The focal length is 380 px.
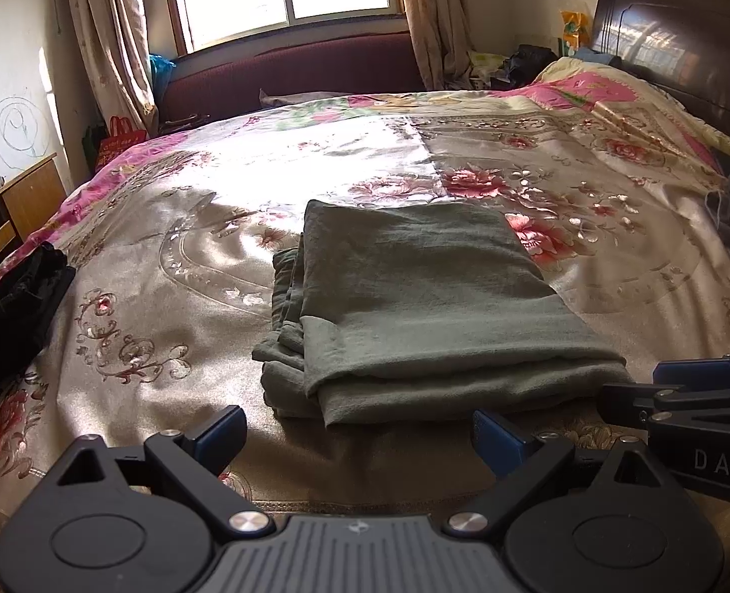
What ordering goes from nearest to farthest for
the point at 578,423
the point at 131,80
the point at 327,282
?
the point at 578,423
the point at 327,282
the point at 131,80

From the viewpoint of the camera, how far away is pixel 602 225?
0.352 metres

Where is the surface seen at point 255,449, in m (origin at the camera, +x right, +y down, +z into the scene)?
(-0.058, 0.082, 0.182)

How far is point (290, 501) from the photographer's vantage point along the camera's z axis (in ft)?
0.531

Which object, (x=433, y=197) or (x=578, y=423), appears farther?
(x=433, y=197)

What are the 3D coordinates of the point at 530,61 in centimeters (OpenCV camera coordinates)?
(74.6, -107.2, 132.1)

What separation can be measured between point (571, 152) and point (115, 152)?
7.631 feet

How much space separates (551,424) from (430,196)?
0.335 m

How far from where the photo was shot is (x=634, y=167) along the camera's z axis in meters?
0.534

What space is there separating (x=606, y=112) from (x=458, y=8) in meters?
1.561

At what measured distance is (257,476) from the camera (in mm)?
172

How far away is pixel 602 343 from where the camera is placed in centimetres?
17.2

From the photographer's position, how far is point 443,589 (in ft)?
0.135

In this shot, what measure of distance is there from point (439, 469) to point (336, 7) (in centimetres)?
256.6

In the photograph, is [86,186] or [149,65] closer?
[86,186]

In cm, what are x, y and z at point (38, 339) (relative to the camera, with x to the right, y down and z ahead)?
(-35.5, 3.9, 28.8)

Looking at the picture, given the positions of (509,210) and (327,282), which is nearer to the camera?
(327,282)

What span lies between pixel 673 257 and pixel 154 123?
2418 mm

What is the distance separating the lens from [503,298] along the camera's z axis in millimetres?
242

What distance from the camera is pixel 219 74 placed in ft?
5.962

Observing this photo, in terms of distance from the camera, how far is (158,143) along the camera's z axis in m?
1.080

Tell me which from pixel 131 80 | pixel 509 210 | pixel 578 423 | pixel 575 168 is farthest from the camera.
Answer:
pixel 131 80

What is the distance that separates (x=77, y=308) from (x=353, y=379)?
1.132 ft
